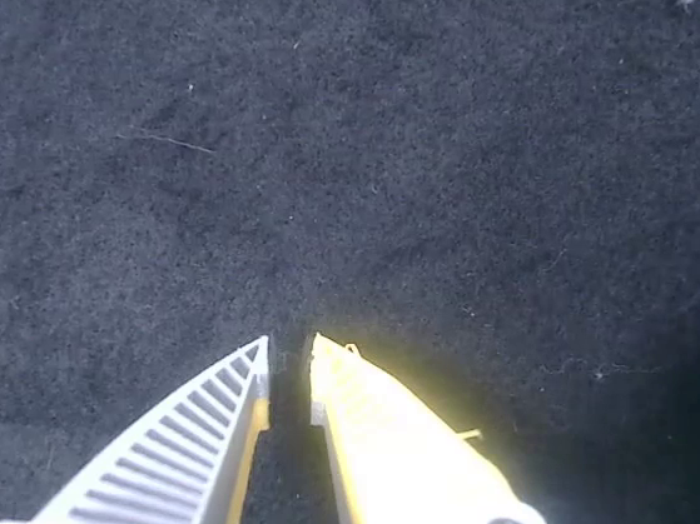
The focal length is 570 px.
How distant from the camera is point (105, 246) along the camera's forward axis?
160mm

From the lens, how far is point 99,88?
165 millimetres

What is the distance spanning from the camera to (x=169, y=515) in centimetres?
8.0

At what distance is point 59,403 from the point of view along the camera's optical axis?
15.2cm

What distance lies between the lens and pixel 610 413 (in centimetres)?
14.7

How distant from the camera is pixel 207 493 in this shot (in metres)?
0.085

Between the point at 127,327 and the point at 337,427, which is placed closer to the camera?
the point at 337,427

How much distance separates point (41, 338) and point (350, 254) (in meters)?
0.090

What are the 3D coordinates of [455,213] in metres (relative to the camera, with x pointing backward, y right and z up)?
(-0.156, 0.029, 0.013)

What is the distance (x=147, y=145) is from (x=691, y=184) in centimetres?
14.9

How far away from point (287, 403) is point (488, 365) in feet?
0.176

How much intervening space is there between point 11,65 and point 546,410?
178 mm

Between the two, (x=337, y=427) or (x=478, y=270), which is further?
(x=478, y=270)

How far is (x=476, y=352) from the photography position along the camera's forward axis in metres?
0.152

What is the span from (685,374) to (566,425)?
0.033m

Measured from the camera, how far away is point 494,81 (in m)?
0.158

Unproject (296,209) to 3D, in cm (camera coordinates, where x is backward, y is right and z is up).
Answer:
(-15.9, -1.5, 1.5)

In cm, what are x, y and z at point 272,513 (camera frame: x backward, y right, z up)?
(-13.7, -1.9, -6.1)

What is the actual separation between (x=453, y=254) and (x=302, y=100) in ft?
0.200

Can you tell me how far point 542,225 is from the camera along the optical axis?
154 mm

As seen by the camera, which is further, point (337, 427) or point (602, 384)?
point (602, 384)
